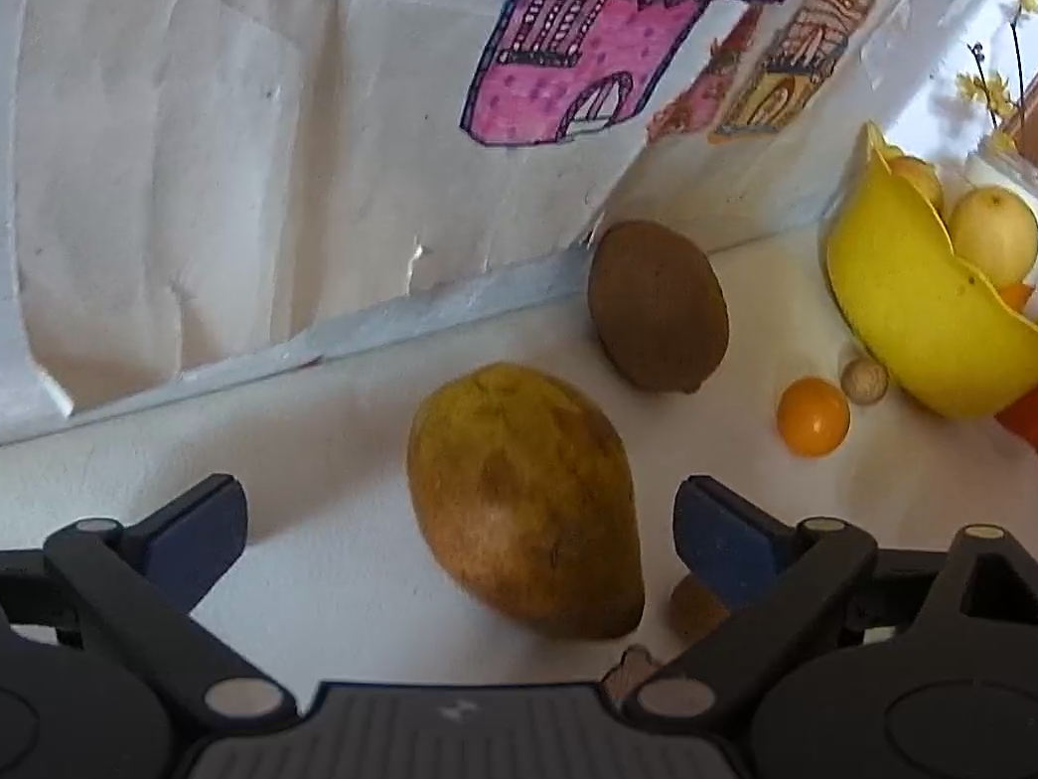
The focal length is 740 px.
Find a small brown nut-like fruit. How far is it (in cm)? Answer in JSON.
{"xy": [660, 313], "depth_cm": 25.0}
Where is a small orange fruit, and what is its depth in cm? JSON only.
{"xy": [814, 412], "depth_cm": 28.6}
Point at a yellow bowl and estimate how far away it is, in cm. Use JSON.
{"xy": [919, 304], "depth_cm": 36.0}
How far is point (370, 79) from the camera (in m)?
0.13
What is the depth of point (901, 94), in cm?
42.3
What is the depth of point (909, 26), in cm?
34.1
